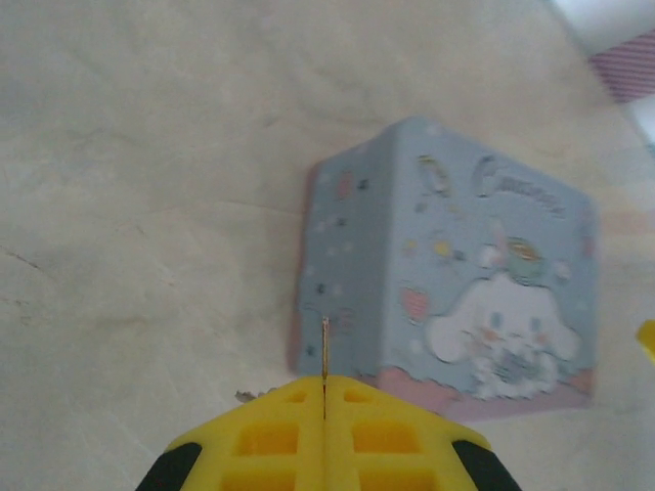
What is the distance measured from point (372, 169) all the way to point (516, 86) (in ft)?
0.830

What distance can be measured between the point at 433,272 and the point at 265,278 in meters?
0.086

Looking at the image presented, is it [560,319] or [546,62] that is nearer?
[560,319]

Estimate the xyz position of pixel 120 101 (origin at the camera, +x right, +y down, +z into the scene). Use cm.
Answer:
(-8.8, -6.4, 17.5)

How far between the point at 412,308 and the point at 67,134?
0.157 m

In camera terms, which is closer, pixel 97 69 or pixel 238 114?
pixel 97 69

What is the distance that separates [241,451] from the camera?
0.222 feet

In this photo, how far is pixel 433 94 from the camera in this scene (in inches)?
11.33

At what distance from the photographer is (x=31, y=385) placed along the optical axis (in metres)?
0.152

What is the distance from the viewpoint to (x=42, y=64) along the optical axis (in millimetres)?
160

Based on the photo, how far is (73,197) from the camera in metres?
0.163

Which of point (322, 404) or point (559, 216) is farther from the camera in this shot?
point (559, 216)

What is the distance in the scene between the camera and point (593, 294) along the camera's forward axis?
0.800 ft

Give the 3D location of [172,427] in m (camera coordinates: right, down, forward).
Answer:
(-0.067, 0.081, 0.178)

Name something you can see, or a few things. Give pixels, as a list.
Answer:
- key (325, 352)

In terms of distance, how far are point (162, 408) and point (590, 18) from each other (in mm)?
504

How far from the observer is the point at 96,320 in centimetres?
16.5

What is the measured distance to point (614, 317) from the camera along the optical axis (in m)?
0.427
